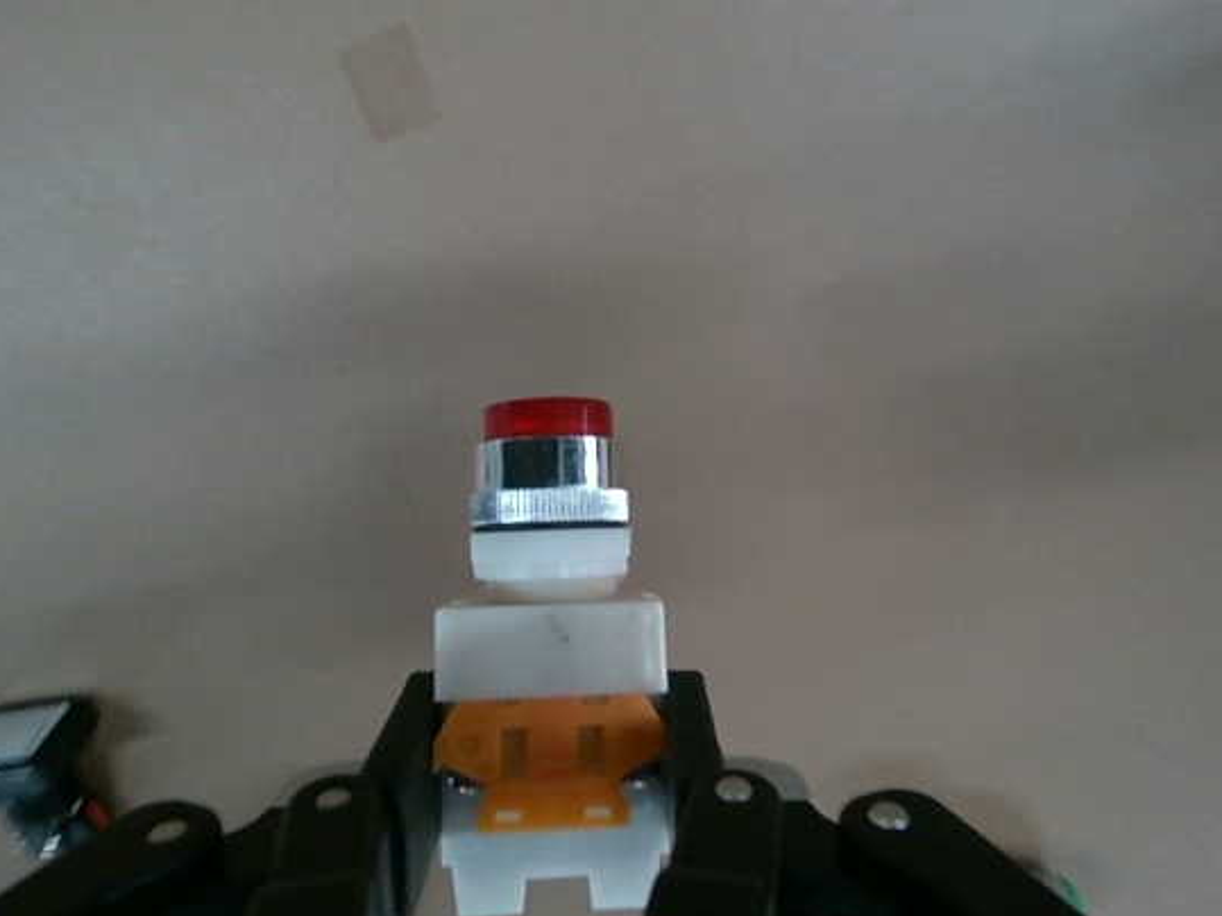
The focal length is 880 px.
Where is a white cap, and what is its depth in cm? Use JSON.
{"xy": [5, 742], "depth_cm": 31.6}
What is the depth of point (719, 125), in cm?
26.0
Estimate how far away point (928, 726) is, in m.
0.311
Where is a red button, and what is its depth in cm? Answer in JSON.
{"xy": [549, 583], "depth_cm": 14.7}
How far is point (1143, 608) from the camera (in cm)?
29.3
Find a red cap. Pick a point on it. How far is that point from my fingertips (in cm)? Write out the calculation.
Where the fingertips would meet: at (557, 720), depth ≈ 16.4 cm
Red cap: at (547, 420), depth ≈ 15.0 cm
Ahead = object depth − fingertip depth = 15.0 − 16.4 = -1.4 cm
Right of the fingertips ≈ -0.1 cm
Down from the fingertips ≈ -5.7 cm
Total distance = √(ahead² + right² + down²) = √((-1.4)² + (-0.1)² + (-5.7)²) = 5.9 cm
